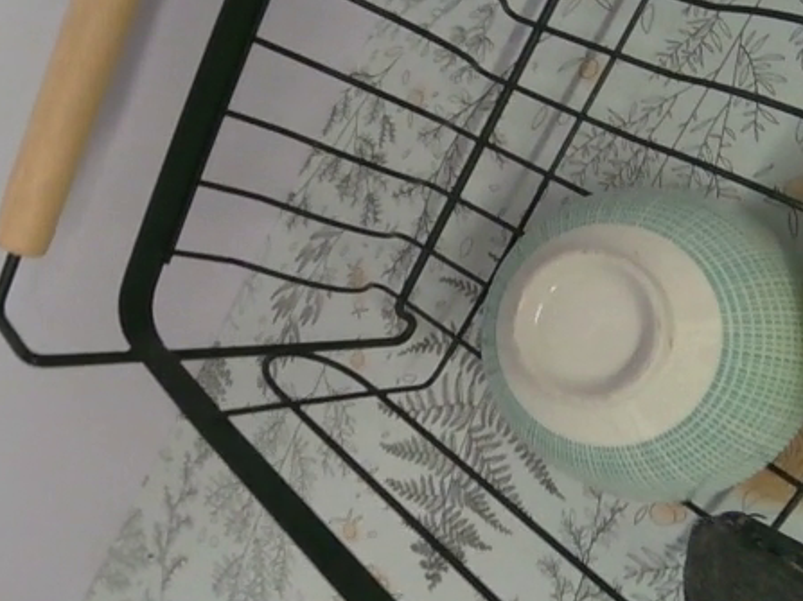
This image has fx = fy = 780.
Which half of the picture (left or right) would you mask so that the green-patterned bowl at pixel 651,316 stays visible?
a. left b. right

a

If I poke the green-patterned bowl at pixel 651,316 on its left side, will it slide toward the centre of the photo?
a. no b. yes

a

